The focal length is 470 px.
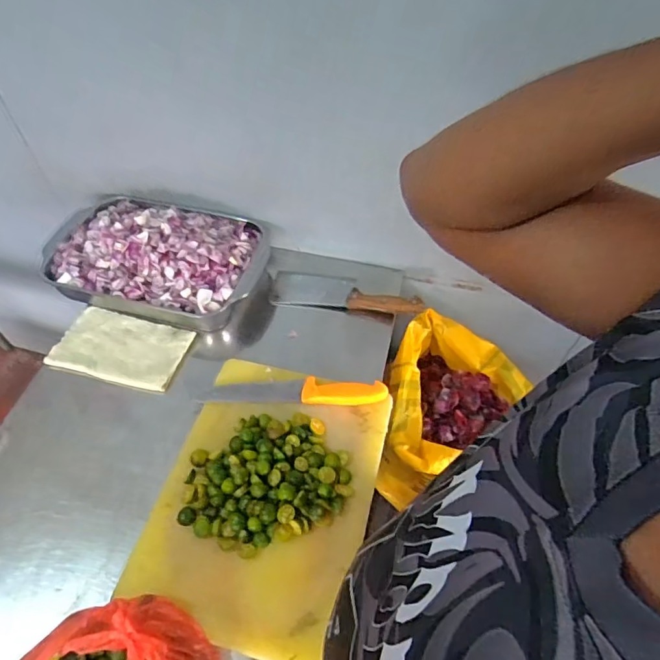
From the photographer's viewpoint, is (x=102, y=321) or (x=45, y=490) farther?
(x=102, y=321)

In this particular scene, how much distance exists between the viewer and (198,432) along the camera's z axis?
0.754 metres

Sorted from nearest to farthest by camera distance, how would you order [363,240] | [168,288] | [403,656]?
[403,656] < [168,288] < [363,240]

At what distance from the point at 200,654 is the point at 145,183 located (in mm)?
844

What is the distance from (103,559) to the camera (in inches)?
26.57

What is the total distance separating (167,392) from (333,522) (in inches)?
14.32

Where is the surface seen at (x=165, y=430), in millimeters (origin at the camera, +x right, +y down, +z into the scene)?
(-272, 166, 782)

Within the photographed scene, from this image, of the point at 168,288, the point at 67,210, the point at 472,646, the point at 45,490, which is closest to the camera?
the point at 472,646

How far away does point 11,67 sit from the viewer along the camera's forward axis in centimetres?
83.0

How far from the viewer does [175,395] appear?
31.96 inches

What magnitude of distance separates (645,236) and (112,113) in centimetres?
87.6

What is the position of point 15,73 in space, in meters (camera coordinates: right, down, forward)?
(-0.556, -0.453, 0.838)

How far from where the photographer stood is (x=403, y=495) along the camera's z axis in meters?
1.064

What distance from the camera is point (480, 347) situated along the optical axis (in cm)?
95.9

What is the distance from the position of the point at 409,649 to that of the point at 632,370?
0.176 metres

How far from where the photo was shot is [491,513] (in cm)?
25.5

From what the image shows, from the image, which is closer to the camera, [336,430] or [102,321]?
[336,430]

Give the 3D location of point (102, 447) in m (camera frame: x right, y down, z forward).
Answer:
(-0.369, 0.190, 0.771)

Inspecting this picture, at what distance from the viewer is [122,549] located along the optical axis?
2.239ft

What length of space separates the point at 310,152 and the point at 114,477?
653 millimetres

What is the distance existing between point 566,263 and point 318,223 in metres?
0.736

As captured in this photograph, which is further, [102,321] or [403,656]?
[102,321]

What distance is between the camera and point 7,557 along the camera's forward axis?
2.198 ft
